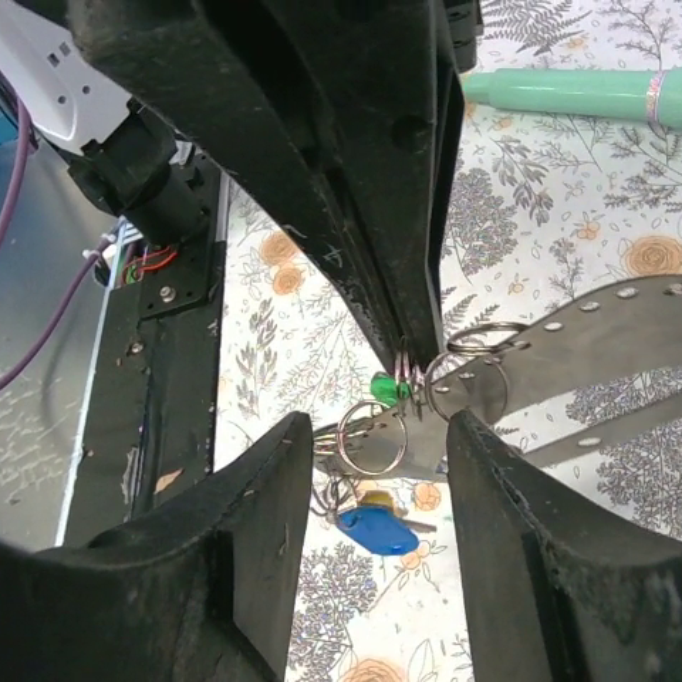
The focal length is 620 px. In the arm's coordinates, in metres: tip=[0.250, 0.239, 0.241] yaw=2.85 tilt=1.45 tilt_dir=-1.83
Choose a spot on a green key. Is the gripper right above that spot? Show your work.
Green key: pixel (390, 387)
Going straight down, the gripper lands at: (519, 600)
Error right in the picture ≈ -0.003 m
Error up in the picture ≈ 0.021 m
Picture right, in the arm's axes = (cos(yaw), sin(yaw)) = (cos(2.85), sin(2.85)) = (-0.958, 0.287)
Picture up, in the arm's axes = (-sin(yaw), cos(yaw)) = (-0.287, -0.958)
Move = error right × picture right + error up × picture up = -0.003 × (-0.958, 0.287) + 0.021 × (-0.287, -0.958) = (-0.003, -0.021) m
Goal = tip + move = (0.250, 0.239) + (-0.003, -0.021) = (0.247, 0.218) m
Length of the move = √((-0.003)² + (-0.021)²) = 0.021 m
Lined up (within 0.02 m)? 0.021 ≥ 0.02, so no
